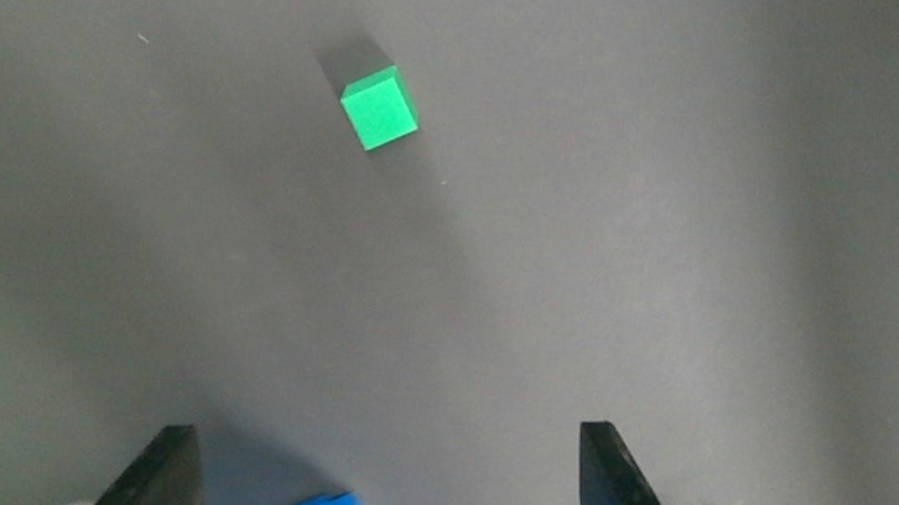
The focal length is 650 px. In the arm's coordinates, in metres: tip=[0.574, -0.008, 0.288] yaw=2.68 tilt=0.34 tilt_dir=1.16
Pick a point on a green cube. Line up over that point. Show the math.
Green cube: pixel (379, 111)
Going straight down, the gripper lands at: (407, 130)
Gap right in the picture ~ -0.015 m
Gap up in the picture ~ 0.021 m
Picture right, in the arm's axes = (cos(yaw), sin(yaw)) = (cos(2.68), sin(2.68)) = (-0.895, 0.445)
Picture up, in the arm's axes = (-sin(yaw), cos(yaw)) = (-0.445, -0.895)
Move = gap right * picture right + gap up * picture up = -0.015 * (-0.895, 0.445) + 0.021 * (-0.445, -0.895) = (0.004, -0.025) m
New position = tip + move = (0.574, -0.008) + (0.004, -0.025) = (0.578, -0.033) m
Distance to move = sqrt(0.004**2 + (-0.025)**2) = 0.025 m
Lined up before the move (within 0.02 m)? 0.025 >= 0.02, so no
